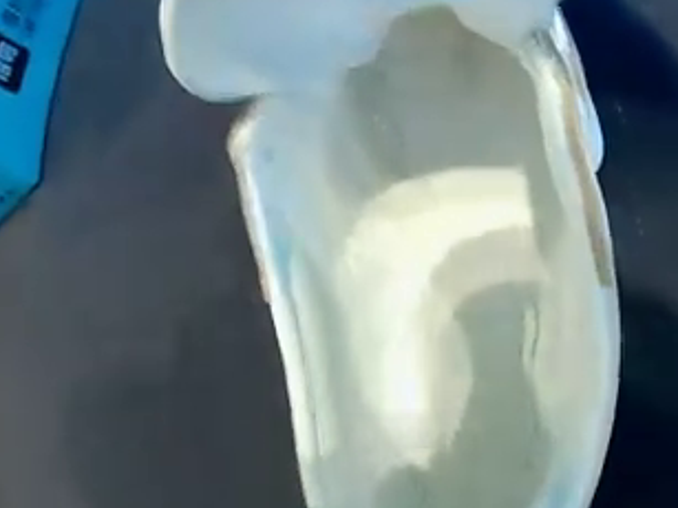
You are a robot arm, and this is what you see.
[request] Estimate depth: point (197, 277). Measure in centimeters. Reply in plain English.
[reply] Seen from the camera, point (197, 277) lies at a depth of 24.5cm.
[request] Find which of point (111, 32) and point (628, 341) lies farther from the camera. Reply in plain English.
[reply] Of point (111, 32) and point (628, 341), the one sitting further away is point (111, 32).
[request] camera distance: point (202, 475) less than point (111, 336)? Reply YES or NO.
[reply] YES
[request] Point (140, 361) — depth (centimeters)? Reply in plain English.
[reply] The camera is separated from point (140, 361) by 24.9cm.
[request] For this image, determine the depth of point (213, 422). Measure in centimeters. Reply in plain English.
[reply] From where the picture was taken, point (213, 422) is about 22.2cm away.
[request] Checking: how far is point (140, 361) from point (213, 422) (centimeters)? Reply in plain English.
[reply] Straight-line distance, point (140, 361) to point (213, 422): 6.3cm.
